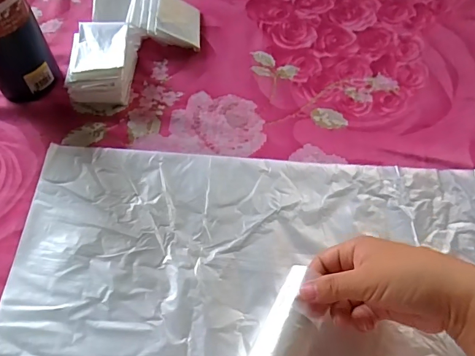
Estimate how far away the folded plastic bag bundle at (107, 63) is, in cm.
48.8
